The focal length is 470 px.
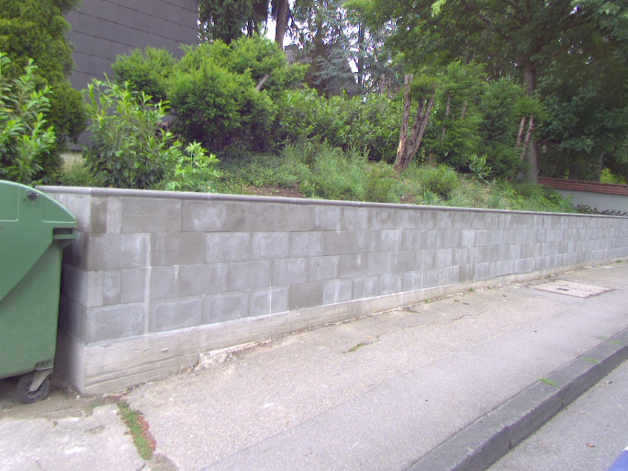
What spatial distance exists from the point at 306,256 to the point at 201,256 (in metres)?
1.25

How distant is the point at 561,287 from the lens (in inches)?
330

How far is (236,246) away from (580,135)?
57.4ft

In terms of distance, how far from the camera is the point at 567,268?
1051cm

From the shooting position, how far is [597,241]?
39.2 feet

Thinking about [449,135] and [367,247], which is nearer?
[367,247]

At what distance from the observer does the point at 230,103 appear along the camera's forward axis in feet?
19.9

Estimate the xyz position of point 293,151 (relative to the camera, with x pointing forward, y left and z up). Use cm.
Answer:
(777, 35, 132)

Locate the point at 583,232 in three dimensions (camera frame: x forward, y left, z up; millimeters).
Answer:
(11263, -5905, 93)

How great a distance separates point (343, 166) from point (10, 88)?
5618 mm

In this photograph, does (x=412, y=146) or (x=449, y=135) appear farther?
(x=449, y=135)

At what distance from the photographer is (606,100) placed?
1726cm

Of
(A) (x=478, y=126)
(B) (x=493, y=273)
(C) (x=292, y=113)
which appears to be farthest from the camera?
(A) (x=478, y=126)

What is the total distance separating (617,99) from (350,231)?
17.1m

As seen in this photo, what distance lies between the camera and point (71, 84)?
470 cm

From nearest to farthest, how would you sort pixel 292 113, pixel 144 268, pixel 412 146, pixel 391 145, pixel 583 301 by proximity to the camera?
pixel 144 268, pixel 583 301, pixel 292 113, pixel 412 146, pixel 391 145

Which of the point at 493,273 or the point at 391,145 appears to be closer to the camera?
the point at 493,273

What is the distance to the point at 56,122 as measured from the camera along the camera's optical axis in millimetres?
4655

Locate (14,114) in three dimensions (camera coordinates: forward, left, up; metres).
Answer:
(4.05, 2.75, 1.07)

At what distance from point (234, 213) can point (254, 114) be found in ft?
9.60

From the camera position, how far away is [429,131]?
12693 mm

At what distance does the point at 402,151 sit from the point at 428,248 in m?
4.78

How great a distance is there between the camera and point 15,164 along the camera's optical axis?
4.17 metres
